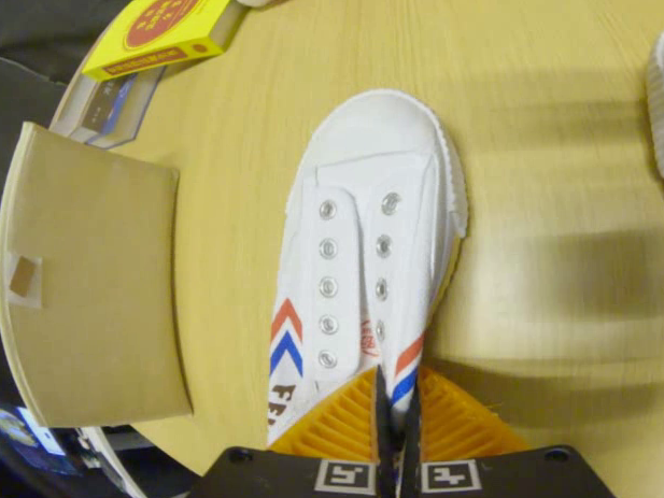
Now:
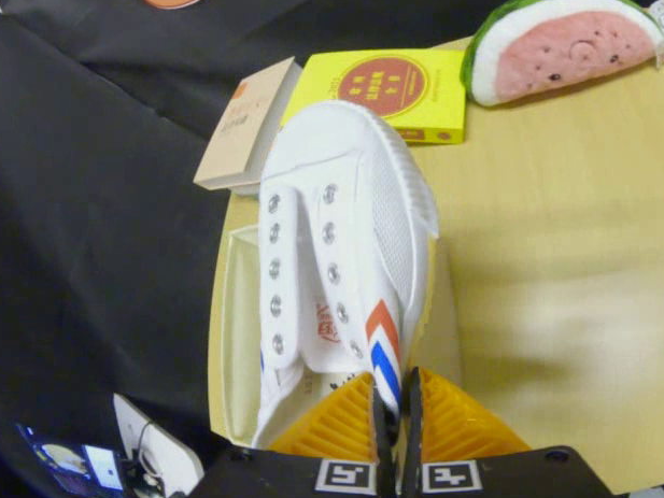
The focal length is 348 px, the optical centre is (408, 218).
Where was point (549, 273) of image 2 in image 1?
[238, 208]
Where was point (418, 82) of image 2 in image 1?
[194, 0]
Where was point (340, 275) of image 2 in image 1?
moved
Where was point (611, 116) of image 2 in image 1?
out of view
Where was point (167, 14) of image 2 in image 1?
out of view
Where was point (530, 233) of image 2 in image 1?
[233, 153]
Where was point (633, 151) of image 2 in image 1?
[406, 16]
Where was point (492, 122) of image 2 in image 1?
[255, 24]
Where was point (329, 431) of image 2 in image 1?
on the gripper
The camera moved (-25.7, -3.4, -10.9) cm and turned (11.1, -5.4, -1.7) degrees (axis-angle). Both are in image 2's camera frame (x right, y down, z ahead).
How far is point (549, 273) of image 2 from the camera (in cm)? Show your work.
Match in image 1: (238, 208)
Lens distortion: too large to triangulate
Depth by eye ≈ 35.2 cm
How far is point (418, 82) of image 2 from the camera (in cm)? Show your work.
Match in image 1: (194, 0)
Lens distortion: too large to triangulate
Depth by eye ≈ 47.8 cm
